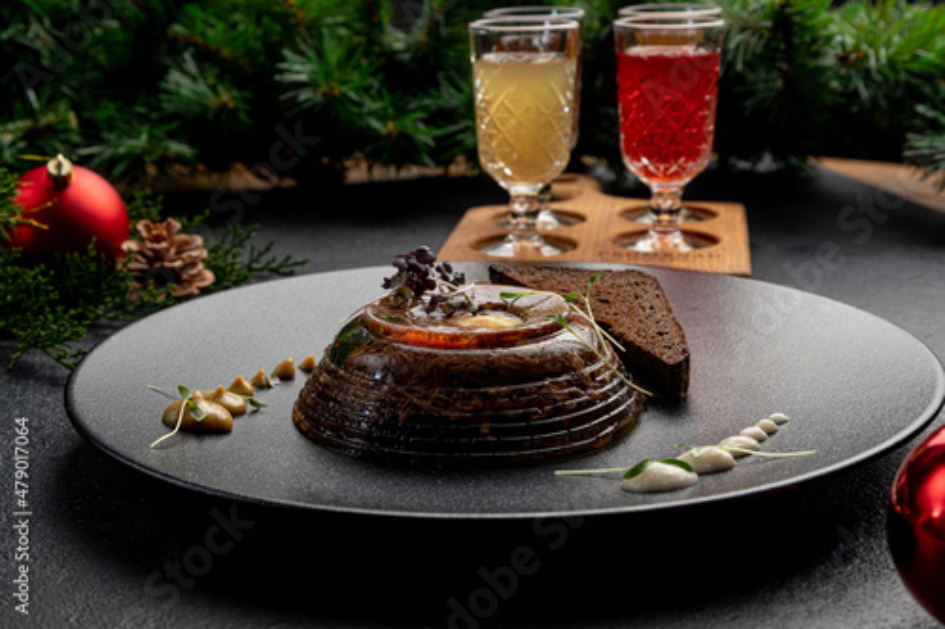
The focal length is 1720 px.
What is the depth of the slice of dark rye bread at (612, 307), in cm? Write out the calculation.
Endpoints: (489, 265), (684, 401)
Physical size ≈ 9.3 cm
Apparent size = √((684 − 489)² + (401 − 265)²) = 238 px
Distance from the camera = focal length × physical size / apparent size = 1720 × 9.3 / 238 = 67.2 cm
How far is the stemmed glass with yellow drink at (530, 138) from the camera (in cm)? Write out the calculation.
Endpoints: (524, 19), (524, 256)
Physical size ≈ 11.6 cm
Apparent size = 256 − 19 = 237 px
Distance from the camera = focal length × physical size / apparent size = 1720 × 11.6 / 237 = 84.2 cm
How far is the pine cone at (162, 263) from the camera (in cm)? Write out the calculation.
Endpoints: (123, 258), (207, 258)
Physical size ≈ 4.0 cm
Apparent size = 207 − 123 = 84 px
Distance from the camera = focal length × physical size / apparent size = 1720 × 4.0 / 84 = 81.9 cm
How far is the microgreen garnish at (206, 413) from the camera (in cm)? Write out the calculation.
Endpoints: (149, 448), (265, 404)
Physical size ≈ 4.4 cm
Apparent size = √((265 − 149)² + (448 − 404)²) = 124 px
Distance from the camera = focal length × physical size / apparent size = 1720 × 4.4 / 124 = 61.0 cm
